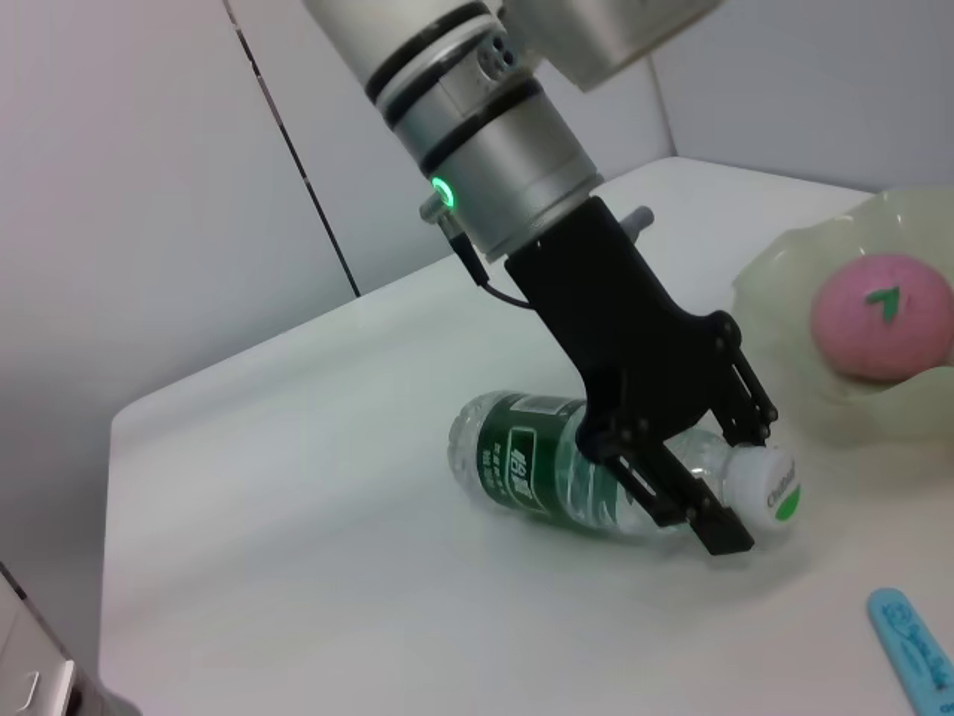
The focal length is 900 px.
sensor-to-white cap @ (763, 488) distance:
36.3 cm.
the white cap @ (763, 488) measured width:
3.3 cm.
